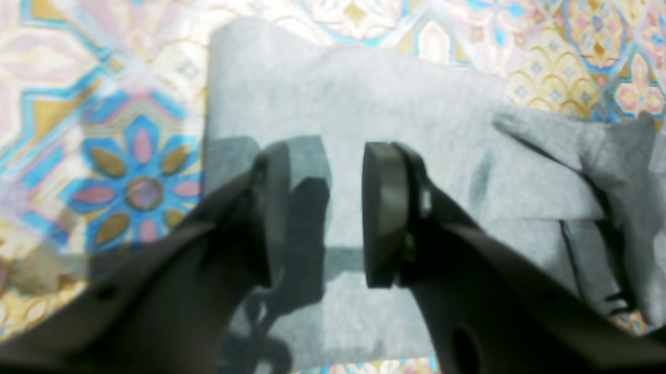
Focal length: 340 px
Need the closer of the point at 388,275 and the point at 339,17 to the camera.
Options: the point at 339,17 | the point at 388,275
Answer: the point at 388,275
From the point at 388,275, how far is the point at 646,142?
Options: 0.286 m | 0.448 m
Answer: 0.286 m
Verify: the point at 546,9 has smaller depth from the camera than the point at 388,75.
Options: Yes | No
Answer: No
